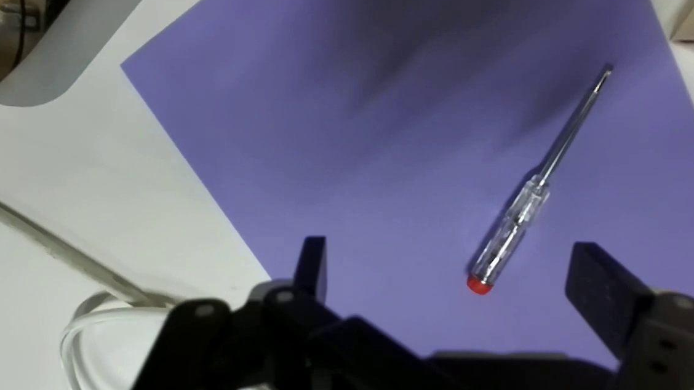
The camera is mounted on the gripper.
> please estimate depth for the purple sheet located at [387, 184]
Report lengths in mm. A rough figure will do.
267 mm
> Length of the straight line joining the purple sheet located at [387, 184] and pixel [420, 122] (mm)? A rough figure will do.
41 mm
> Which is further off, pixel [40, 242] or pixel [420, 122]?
Pixel [40, 242]
